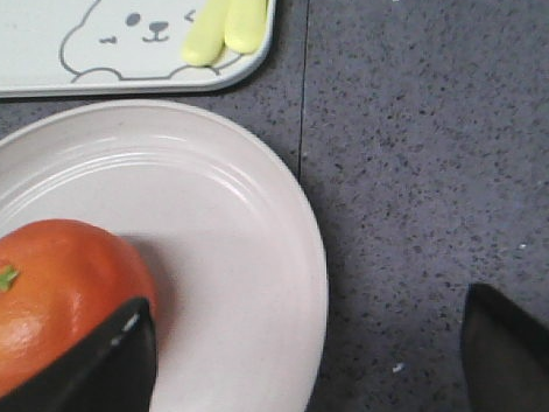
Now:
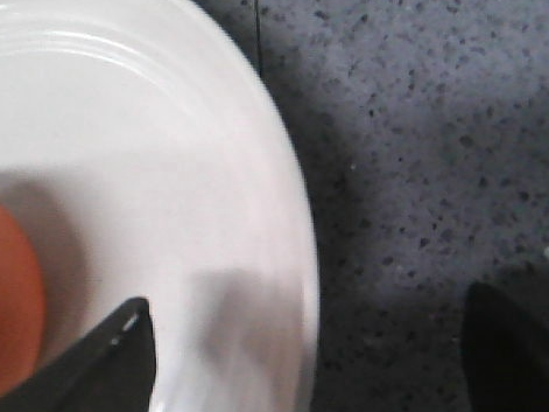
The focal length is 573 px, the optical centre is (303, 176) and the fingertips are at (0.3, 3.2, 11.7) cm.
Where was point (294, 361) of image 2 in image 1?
[305, 366]
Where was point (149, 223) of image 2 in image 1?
[220, 275]
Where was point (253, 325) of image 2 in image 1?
[279, 343]
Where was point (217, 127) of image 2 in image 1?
[271, 222]
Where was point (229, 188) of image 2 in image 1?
[273, 259]
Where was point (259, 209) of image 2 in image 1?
[292, 272]
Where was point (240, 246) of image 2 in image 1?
[276, 296]
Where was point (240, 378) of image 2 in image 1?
[268, 376]
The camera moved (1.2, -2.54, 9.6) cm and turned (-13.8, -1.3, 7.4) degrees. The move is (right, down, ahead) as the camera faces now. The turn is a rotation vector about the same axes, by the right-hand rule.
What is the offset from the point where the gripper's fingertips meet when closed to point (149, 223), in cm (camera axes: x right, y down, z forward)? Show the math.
Match in image 1: (220, 275)
Lens distortion: small
Without the rotation = (220, 275) rotated by (13.8, 1.3, -7.4) degrees = (239, 145)
Shift in x = 239 − 149 = 90 px
Pixels from centre = 239 − 303 = -64 px
Depth = (focal length × move right − pixels from centre × move ahead) ÷ shift = (573 × 1.2 − (-64) × 9.6) ÷ 90 = (687.6 − (-614.4)) ÷ 90 = 1302 ÷ 90 = 14.5 cm
Right of the camera = (x − centre x) × depth ÷ focal length = (149 − 303) × 14.5 ÷ 573 = -3.9 cm
Down from the camera = (y − centre y) × depth ÷ focal length = (223 − 176) × 14.5 ÷ 573 = 1.2 cm
From the fingertips = (right, down, depth) − fingertips = (-3.9, 1.2, 14.5) − (0.3, 3.2, 11.7) = (-4.2, -2.0, 2.8) cm
If I closed now, would that point be between the fingertips? no
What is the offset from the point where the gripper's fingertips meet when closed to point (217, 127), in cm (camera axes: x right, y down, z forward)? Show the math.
Match in image 1: (271, 222)
Lens distortion: small
Without the rotation = (271, 222) rotated by (13.8, 1.3, -7.4) degrees = (281, 86)
Shift in x = 281 − 217 = 64 px
Pixels from centre = 281 − 303 = -22 px
Depth = (focal length × move right − pixels from centre × move ahead) ÷ shift = (573 × 1.2 − (-22) × 9.6) ÷ 64 = (687.6 − (-211.2)) ÷ 64 = 898.8 ÷ 64 = 14.0 cm
Right of the camera = (x − centre x) × depth ÷ focal length = (217 − 303) × 14.0 ÷ 573 = -2.1 cm
Down from the camera = (y − centre y) × depth ÷ focal length = (127 − 176) × 14.0 ÷ 573 = -1.2 cm
From the fingertips = (right, down, depth) − fingertips = (-2.1, -1.2, 14.0) − (0.3, 3.2, 11.7) = (-2.4, -4.4, 2.3) cm
If I closed now, would that point be between the fingertips? no
